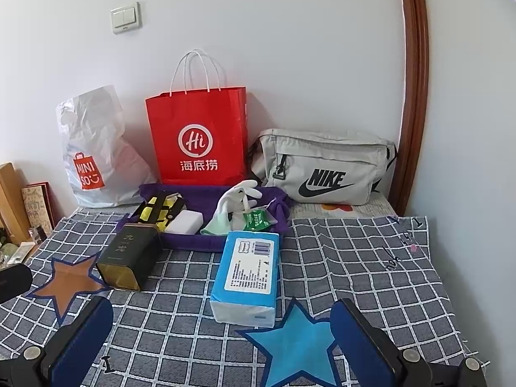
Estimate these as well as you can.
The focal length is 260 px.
the white block depth from viewpoint (cm)	53
est. distance the small green packet @ (256, 220) to the grey waist bag @ (321, 167) (cm)	22
farther one between the grey waist bag @ (321, 167) and the dark tin	grey waist bag
nearer item, the white glove vs the checked cloth @ (362, 275)	checked cloth
the red paper bag @ (198, 137) depth estimate (cm)	59
less depth (the small green packet vs the blue tissue pack)	blue tissue pack
